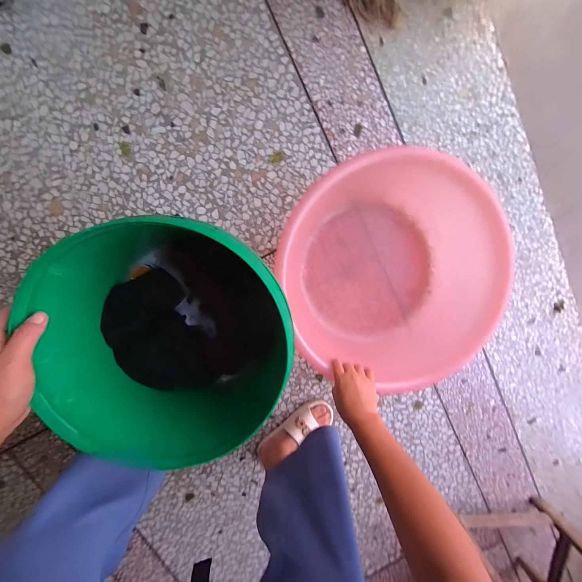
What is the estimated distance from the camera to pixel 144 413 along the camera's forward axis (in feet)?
1.208

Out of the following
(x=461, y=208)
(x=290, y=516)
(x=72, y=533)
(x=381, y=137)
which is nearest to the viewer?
(x=72, y=533)

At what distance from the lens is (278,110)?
600mm

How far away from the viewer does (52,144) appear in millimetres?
566

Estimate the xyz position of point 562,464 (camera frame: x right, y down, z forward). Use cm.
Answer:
(88.9, 56.9, 81.1)

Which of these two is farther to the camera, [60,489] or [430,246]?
[430,246]

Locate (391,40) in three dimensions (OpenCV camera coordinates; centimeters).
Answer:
(24.6, -61.1, 60.4)

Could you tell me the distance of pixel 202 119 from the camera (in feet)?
1.922

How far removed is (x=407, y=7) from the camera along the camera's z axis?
0.603 metres

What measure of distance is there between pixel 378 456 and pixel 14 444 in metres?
0.946

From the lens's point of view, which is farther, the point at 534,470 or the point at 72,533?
the point at 534,470

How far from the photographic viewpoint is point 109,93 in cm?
56.4

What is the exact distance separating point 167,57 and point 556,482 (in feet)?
5.465

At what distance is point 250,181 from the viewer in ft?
2.018

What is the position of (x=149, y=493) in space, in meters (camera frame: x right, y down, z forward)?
(-0.257, 0.368, 0.451)

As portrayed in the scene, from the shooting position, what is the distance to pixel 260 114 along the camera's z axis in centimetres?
59.7

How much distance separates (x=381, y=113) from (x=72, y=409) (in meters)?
0.845

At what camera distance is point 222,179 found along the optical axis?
1.998 feet

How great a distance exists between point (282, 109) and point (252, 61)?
12.2 centimetres

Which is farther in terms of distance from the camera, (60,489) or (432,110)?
(432,110)

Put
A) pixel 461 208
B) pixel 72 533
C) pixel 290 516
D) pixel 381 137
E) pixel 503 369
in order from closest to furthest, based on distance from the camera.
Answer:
pixel 72 533 < pixel 290 516 < pixel 461 208 < pixel 381 137 < pixel 503 369

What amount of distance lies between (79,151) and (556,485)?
1.697 meters

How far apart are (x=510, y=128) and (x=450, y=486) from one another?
3.544 ft
